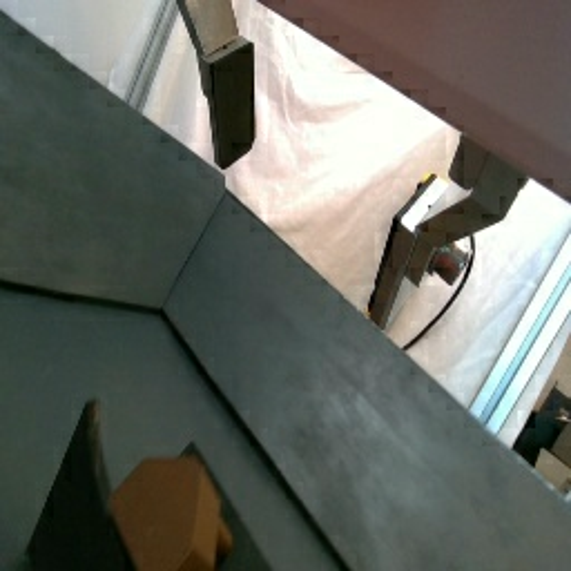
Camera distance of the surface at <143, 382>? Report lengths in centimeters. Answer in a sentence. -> From the viewpoint of this photo, the surface at <143, 382> is 35.4 cm away.
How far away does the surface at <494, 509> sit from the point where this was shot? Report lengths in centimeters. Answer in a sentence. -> The distance between the lens and the surface at <494, 509> is 34.9 cm.
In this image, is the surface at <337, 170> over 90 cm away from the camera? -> No
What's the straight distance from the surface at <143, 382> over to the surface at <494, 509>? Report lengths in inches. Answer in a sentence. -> Going straight from the surface at <143, 382> to the surface at <494, 509> covers 14.5 in.
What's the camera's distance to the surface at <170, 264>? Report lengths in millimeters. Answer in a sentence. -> The camera is separated from the surface at <170, 264> by 498 mm.
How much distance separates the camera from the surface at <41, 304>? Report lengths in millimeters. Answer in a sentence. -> Relative to the camera, the surface at <41, 304> sits at a depth of 344 mm.
